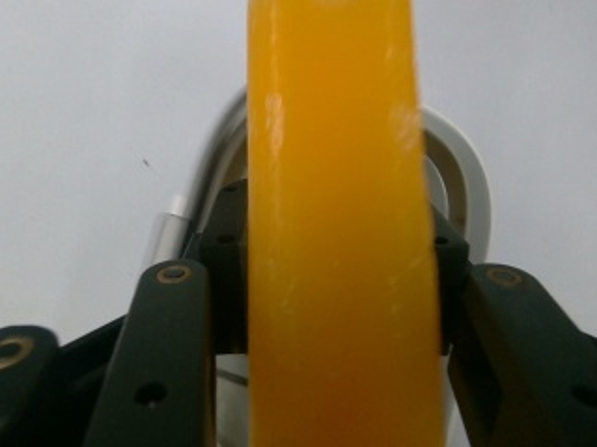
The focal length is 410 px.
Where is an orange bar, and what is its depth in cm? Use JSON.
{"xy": [342, 287], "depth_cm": 7.1}
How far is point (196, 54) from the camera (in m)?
0.18
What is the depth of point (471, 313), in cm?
7.4
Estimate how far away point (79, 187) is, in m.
0.17
